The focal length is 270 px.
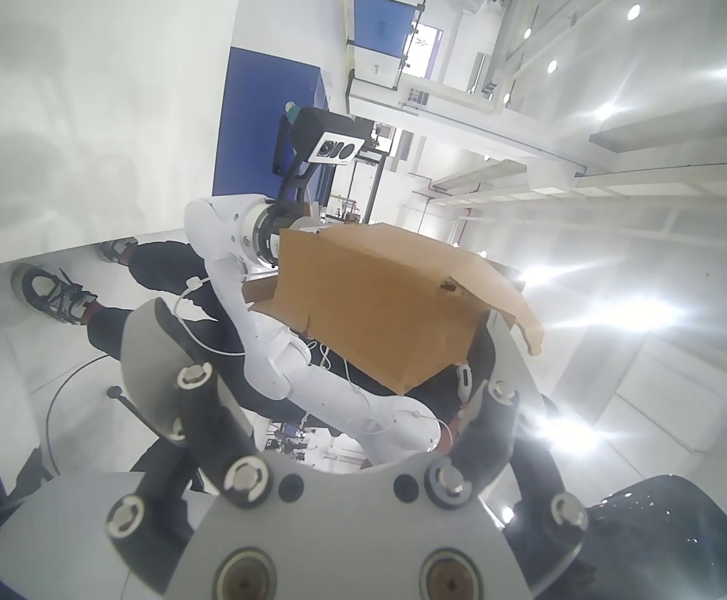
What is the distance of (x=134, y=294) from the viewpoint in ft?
4.289

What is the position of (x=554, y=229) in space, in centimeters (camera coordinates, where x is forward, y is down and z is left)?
(564.0, -150.4, -429.7)

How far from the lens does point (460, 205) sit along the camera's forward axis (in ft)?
25.502

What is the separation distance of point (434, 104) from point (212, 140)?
645.5 centimetres

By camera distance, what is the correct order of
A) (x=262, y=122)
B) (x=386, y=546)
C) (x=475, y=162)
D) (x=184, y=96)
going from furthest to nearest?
(x=475, y=162), (x=262, y=122), (x=184, y=96), (x=386, y=546)

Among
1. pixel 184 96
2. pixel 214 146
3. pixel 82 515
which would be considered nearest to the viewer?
pixel 82 515

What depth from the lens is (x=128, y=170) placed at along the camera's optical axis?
14.03 inches

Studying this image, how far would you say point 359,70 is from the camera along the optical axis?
5.306 meters

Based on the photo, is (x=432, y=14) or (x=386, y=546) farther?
(x=432, y=14)

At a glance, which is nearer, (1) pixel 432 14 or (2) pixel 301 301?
(2) pixel 301 301

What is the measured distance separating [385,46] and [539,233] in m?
4.747

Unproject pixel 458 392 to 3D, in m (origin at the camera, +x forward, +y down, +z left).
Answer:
(0.893, 0.309, -0.349)

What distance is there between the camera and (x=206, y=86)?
18.48 inches

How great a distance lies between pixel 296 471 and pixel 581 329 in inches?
264.00

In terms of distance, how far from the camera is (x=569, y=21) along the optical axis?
3.753 m

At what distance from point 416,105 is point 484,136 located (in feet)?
5.065

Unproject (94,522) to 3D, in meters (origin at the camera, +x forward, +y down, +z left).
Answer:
(0.286, 0.263, 0.306)

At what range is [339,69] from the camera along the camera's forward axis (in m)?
4.653

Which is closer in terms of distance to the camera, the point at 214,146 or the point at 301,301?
the point at 301,301

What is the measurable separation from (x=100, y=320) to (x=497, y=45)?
301.17 inches

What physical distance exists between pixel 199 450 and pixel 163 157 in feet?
1.680

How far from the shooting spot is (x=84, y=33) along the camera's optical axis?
9.31 inches

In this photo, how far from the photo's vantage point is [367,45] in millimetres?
4519
